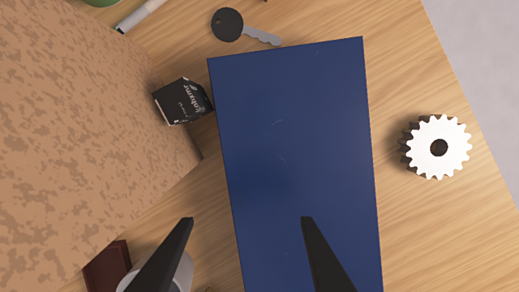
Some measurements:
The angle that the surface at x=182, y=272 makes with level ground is 87°.
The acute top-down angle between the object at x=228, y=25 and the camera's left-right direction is 9°.
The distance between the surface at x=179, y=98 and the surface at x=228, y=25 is 9 centimeters.
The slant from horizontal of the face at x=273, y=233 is 0°.
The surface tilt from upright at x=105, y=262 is 90°.
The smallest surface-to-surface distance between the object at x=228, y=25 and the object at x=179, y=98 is 4 centimeters.
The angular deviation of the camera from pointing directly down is 8°.
